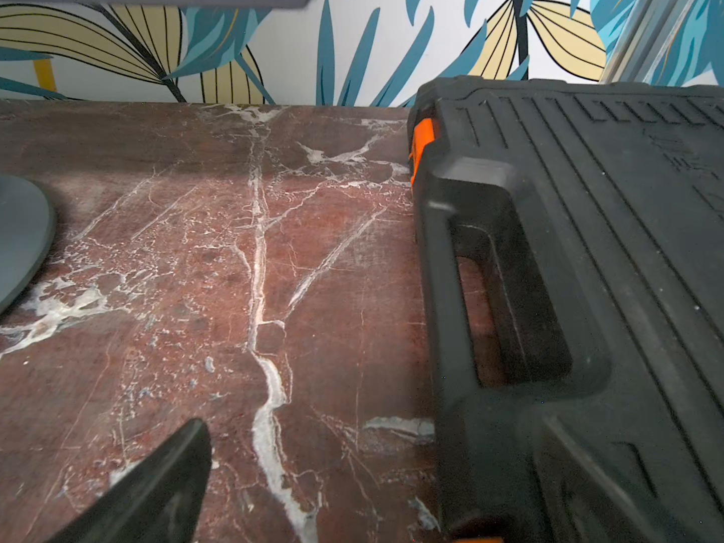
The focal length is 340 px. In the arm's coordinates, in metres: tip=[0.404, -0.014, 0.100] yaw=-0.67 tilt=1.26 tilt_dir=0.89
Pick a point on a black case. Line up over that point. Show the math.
Black case: at (654, 284)
Spot straight below the gripper: (369, 503)
Gap right in the picture ~ 0.118 m
Gap up in the picture ~ 0.058 m
Picture right, in the arm's axes = (cos(yaw), sin(yaw)) = (cos(-0.67), sin(-0.67)) = (0.784, -0.621)
Picture up, in the arm's axes = (-sin(yaw), cos(yaw)) = (0.621, 0.784)
Move = gap right * picture right + gap up * picture up = 0.118 * (0.784, -0.621) + 0.058 * (0.621, 0.784) = (0.129, -0.028) m
New position = tip + move = (0.404, -0.014) + (0.129, -0.028) = (0.533, -0.042) m
Length of the move = sqrt(0.129**2 + (-0.028)**2) = 0.132 m
Lined up already (within 0.02 m)? 0.132 >= 0.02, so no
